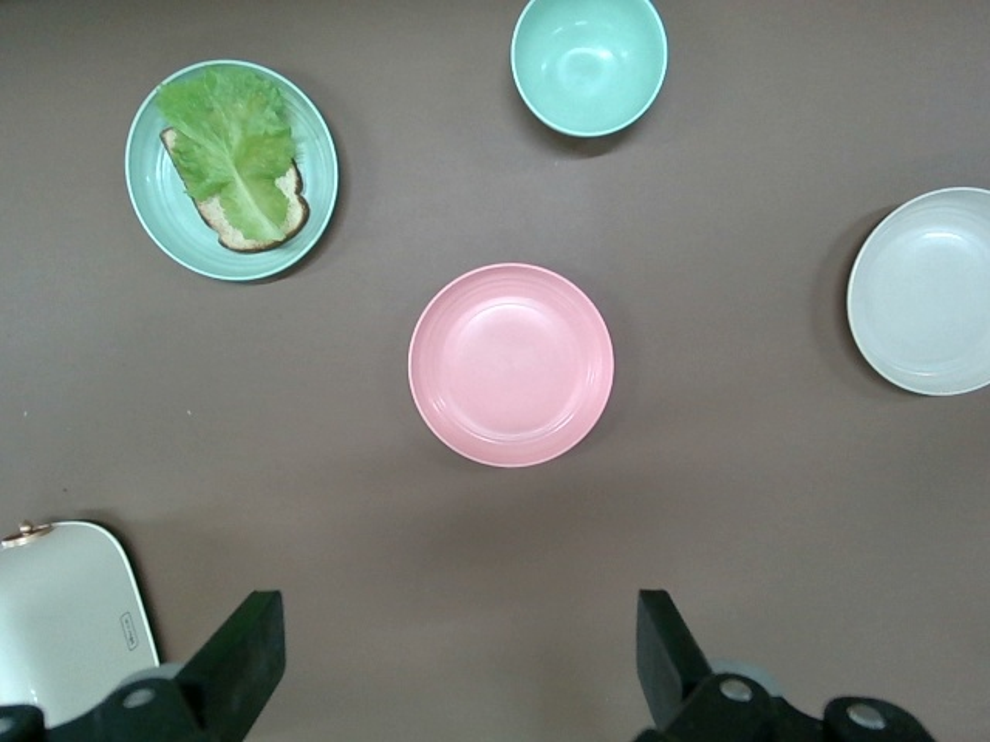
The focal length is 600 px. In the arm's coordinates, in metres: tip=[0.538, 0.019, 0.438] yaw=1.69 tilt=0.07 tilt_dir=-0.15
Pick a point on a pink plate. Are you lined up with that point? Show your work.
Pink plate: pixel (512, 364)
Going straight down, the gripper lands at: (498, 371)
Error right in the image ~ 0.014 m
Error up in the image ~ 0.007 m
Image right, in the arm's axes = (cos(yaw), sin(yaw)) = (cos(1.69), sin(1.69)) = (-0.119, 0.993)
Image up, in the arm's axes = (-sin(yaw), cos(yaw)) = (-0.993, -0.119)
Move = error right * image right + error up * image up = 0.014 * (-0.119, 0.993) + 0.007 * (-0.993, -0.119) = (-0.009, 0.013) m
Goal = tip + move = (0.538, 0.019) + (-0.009, 0.013) = (0.529, 0.032) m
Distance to move = sqrt((-0.009)**2 + 0.013**2) = 0.016 m
Lined up (within 0.02 m)? 0.016 < 0.02, so yes
